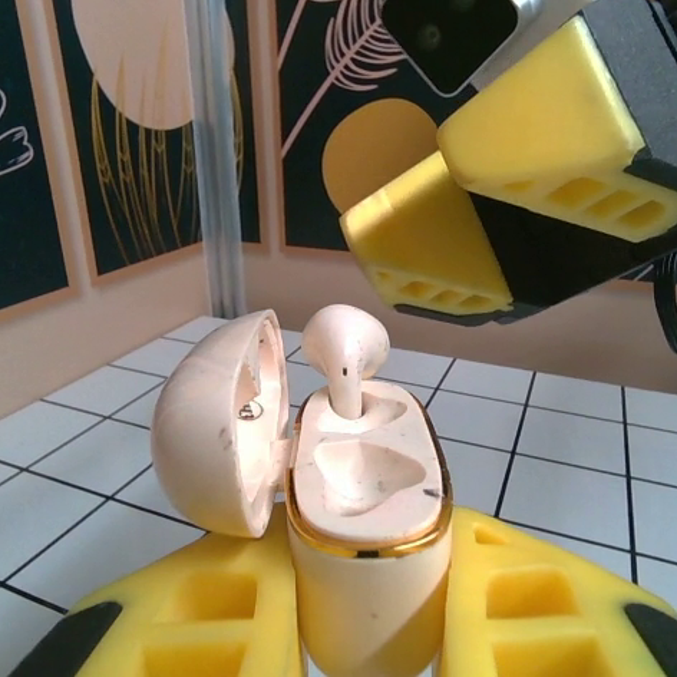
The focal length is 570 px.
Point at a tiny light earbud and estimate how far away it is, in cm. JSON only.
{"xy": [344, 340], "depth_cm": 9.4}
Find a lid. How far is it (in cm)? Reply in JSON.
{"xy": [220, 446], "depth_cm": 6.8}
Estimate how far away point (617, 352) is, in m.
0.716
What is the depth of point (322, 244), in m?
0.829
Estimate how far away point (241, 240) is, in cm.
87.8
